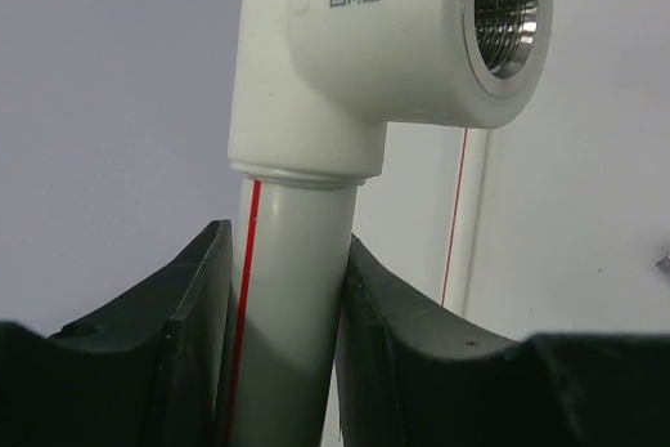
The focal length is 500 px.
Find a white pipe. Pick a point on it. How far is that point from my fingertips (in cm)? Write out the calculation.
Where the fingertips would meet: pixel (278, 239), depth ≈ 14.9 cm
White pipe: pixel (292, 238), depth ≈ 10.9 cm
Forward = object depth − fingertip depth = 10.9 − 14.9 = -4.0 cm
Right of the fingertips ≈ 0.3 cm
Down from the fingertips ≈ -0.5 cm
Total distance = √(forward² + right² + down²) = √((-4.0)² + 0.3² + (-0.5)²) = 4.0 cm
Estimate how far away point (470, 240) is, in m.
0.488
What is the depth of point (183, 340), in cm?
8.2
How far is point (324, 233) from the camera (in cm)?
11.0
